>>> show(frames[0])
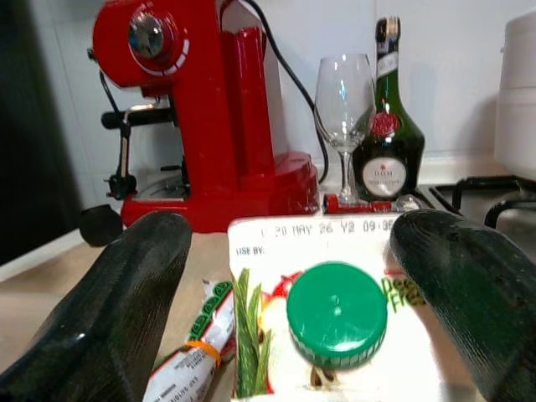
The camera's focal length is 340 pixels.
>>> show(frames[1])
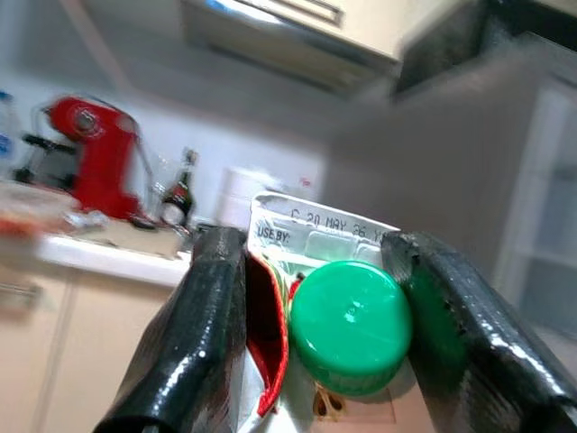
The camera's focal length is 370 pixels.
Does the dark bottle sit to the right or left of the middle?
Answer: left
